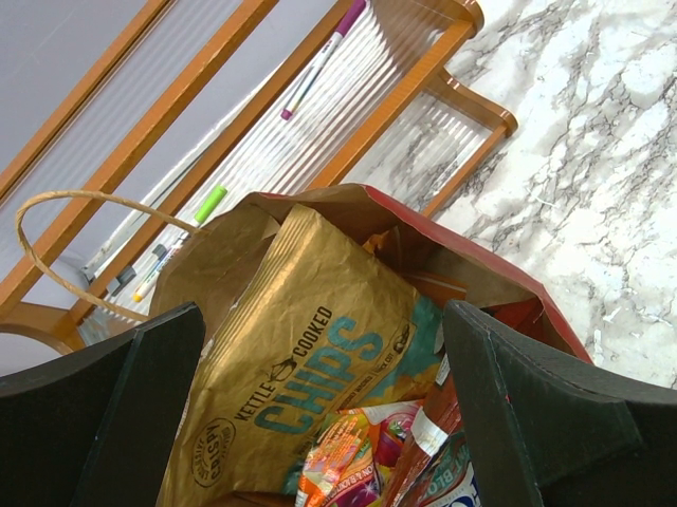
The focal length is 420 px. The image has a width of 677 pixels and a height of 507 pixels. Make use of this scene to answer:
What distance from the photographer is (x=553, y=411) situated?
7.3cm

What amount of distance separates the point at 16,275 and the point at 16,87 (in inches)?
12.57

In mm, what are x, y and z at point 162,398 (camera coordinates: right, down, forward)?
(-50, 39, 114)

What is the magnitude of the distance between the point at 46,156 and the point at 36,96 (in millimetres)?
250

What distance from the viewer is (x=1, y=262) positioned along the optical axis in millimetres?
290

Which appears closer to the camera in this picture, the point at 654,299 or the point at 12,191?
the point at 12,191

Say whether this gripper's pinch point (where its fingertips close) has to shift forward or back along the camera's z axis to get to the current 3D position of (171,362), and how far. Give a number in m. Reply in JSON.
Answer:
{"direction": "back", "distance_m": 0.029}

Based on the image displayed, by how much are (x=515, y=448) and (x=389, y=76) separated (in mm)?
366

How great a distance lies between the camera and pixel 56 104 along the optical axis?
19.58 inches

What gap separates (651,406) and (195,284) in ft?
0.926

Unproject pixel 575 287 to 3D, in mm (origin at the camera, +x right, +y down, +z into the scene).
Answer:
(237, 29, 418)

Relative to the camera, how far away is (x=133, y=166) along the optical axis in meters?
0.273

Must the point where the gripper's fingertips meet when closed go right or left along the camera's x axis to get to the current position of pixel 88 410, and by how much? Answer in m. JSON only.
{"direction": "left", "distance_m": 0.043}

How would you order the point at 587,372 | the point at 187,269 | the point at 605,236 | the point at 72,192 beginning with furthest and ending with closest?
the point at 605,236 > the point at 187,269 > the point at 72,192 > the point at 587,372

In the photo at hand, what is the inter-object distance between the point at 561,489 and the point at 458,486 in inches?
10.40

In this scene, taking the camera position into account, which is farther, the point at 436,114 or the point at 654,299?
the point at 436,114

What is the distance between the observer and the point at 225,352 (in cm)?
26.3

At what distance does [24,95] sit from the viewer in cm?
47.3

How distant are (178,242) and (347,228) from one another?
18.3cm

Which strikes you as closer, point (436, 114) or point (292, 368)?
point (292, 368)

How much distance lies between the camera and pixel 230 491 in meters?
0.311

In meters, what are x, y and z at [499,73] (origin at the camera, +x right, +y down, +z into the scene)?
(0.196, -0.231, 0.512)

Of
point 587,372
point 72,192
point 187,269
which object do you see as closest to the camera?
point 587,372

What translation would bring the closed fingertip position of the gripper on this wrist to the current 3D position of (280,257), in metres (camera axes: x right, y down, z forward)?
(-0.032, -0.020, 0.115)

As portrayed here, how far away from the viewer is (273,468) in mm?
337

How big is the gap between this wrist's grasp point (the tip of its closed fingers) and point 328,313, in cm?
14.0

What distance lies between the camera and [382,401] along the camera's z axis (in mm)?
349
